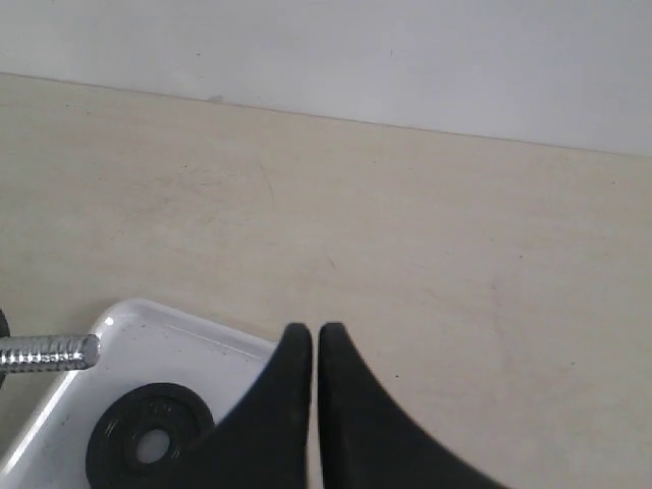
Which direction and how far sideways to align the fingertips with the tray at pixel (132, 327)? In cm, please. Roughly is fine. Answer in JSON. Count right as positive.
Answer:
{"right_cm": -16}
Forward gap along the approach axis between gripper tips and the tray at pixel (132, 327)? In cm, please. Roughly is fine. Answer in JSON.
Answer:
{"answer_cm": 28}
